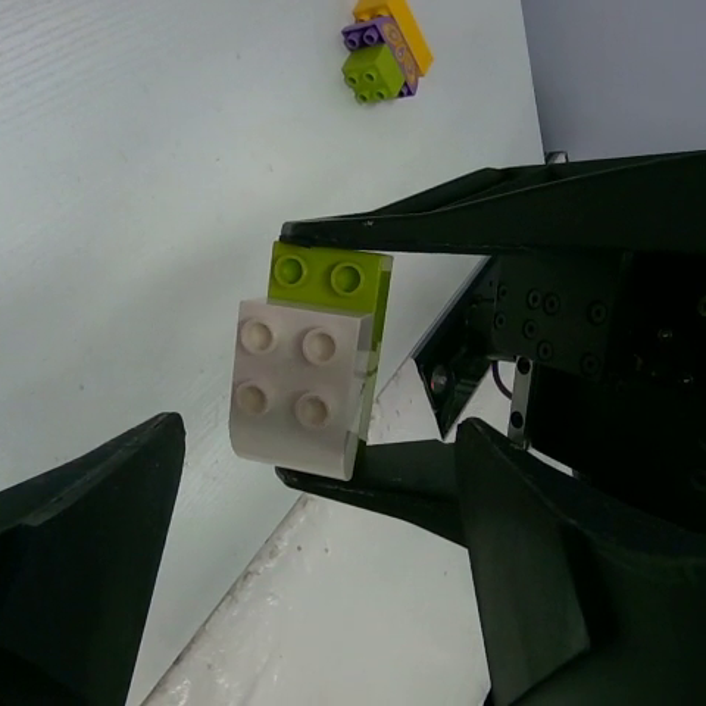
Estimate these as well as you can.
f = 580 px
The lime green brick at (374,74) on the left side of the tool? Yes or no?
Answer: no
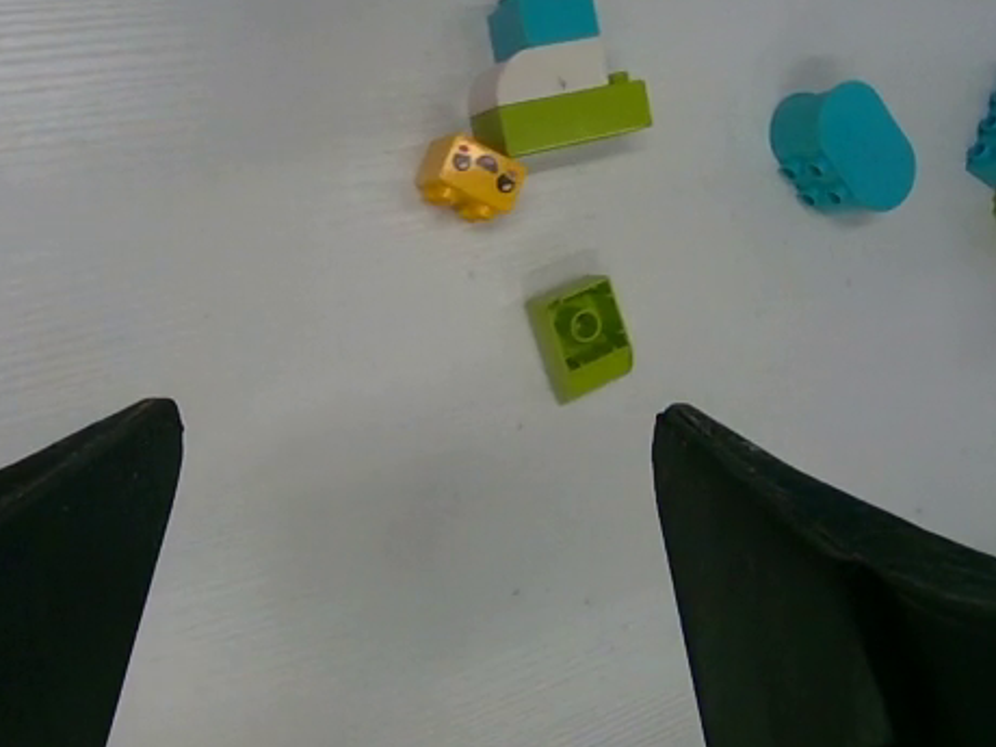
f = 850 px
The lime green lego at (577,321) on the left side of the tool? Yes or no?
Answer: no
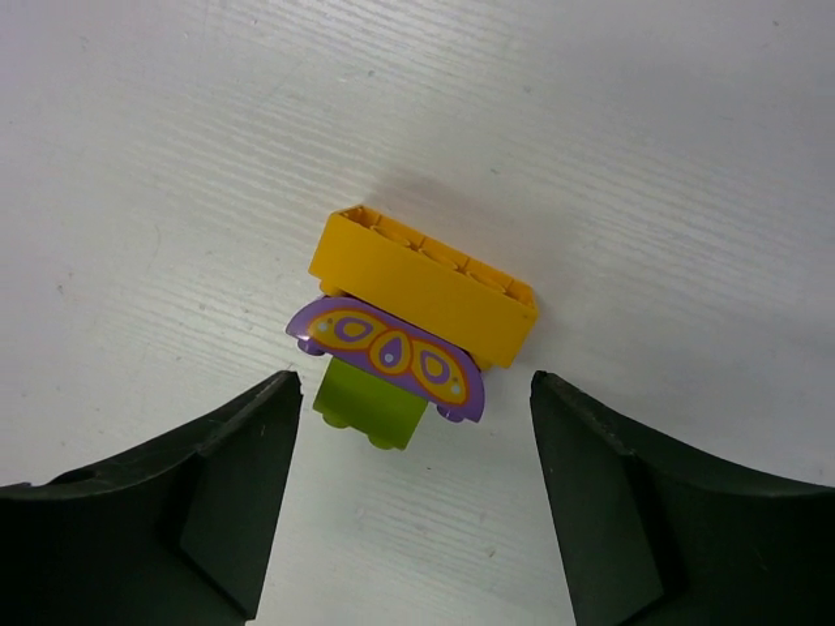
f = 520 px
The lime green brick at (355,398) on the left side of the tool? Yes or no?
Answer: yes
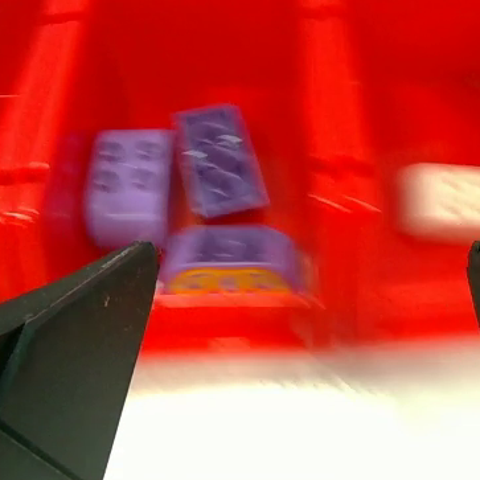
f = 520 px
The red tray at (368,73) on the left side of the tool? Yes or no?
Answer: no
